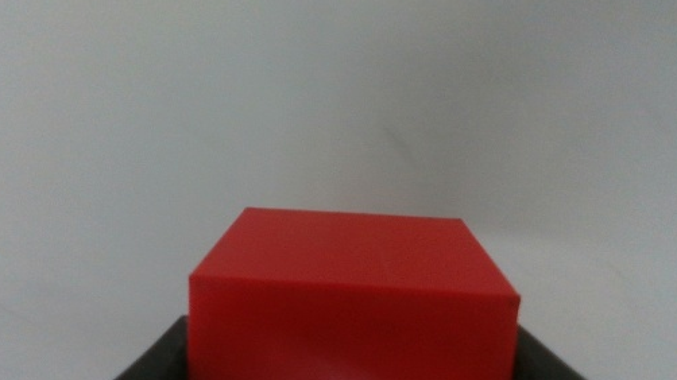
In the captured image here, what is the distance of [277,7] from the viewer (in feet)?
0.621

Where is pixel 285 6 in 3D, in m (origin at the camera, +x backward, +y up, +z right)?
(-0.189, 0.057, -0.017)

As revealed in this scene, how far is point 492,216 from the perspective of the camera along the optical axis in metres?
0.200

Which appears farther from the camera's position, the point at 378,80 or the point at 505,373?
the point at 378,80

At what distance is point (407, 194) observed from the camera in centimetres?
19.8

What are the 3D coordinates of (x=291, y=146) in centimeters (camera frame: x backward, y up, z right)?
(-19.6, 1.4, -1.5)

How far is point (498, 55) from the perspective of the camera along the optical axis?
7.58 inches

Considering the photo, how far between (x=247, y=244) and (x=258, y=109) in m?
0.082

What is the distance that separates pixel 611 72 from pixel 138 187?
15.3 centimetres

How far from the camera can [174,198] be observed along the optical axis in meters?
0.197

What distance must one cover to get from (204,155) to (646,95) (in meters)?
0.140

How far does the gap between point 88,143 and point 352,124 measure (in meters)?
0.085

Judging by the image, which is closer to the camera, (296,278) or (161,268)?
(296,278)

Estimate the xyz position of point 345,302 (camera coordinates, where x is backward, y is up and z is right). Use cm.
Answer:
(-9.8, -1.8, 0.1)

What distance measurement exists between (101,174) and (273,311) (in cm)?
12.0

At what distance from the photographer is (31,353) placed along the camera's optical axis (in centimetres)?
20.3

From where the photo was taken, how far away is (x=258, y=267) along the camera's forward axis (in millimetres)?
104

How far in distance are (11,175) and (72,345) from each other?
0.060 m

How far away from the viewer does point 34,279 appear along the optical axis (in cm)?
19.9

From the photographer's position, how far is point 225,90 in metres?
0.193
